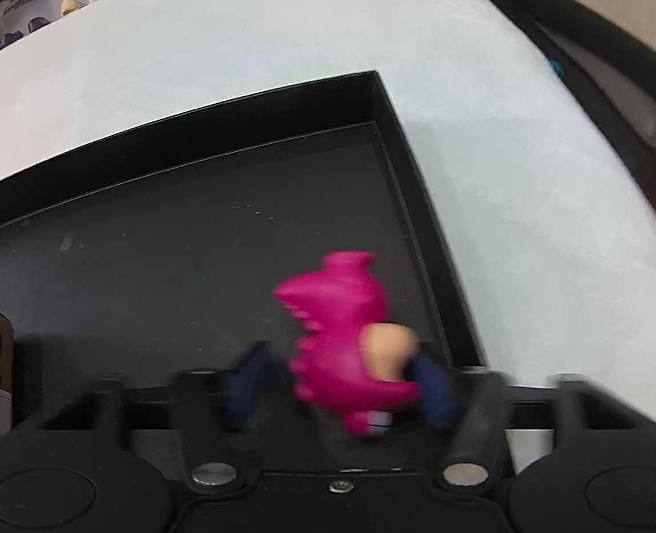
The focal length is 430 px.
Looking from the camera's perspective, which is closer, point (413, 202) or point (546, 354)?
point (546, 354)

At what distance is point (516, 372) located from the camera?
0.15 metres

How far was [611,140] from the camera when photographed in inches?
9.91

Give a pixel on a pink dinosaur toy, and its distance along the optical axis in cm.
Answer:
(347,335), 12.1 cm

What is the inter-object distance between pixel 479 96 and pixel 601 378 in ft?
0.54

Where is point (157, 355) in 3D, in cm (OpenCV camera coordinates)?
(-7.2, 3.8, 16.8)

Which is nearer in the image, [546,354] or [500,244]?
[546,354]

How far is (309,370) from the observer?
0.400 feet

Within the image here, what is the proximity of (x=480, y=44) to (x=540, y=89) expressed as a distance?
56mm

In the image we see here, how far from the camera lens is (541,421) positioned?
0.08 m

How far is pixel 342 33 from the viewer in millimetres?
267

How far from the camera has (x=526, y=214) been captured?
0.18 m

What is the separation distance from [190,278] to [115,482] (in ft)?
0.45

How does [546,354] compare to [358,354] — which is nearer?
[358,354]

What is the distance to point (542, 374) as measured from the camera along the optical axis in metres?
0.14

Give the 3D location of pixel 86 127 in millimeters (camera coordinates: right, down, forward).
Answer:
(-177, -100, 265)

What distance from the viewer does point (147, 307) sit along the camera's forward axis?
0.18 metres

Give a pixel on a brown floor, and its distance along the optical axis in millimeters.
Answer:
(644, 2), 318 millimeters

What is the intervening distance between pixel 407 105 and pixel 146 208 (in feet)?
0.49
